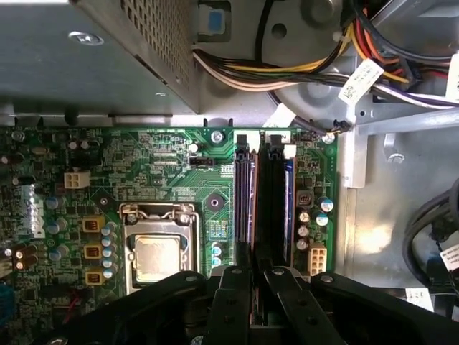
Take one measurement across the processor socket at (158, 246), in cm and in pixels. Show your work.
Real size ≈ 4.9 cm
Opposite edges: (125, 249), (198, 243)
Size in the image = √((198 - 125)² + (249 - 243)²) = 73 px
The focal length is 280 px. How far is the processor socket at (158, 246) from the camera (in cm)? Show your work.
Depth = focal length × real size / size in the image = 280 × 4.9 / 73 = 18.8 cm
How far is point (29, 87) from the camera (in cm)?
10.6
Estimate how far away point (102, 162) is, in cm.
18.8
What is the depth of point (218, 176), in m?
0.188
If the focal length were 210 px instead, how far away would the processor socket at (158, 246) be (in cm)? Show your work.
Depth = focal length × real size / size in the image = 210 × 4.9 / 73 = 14.1 cm
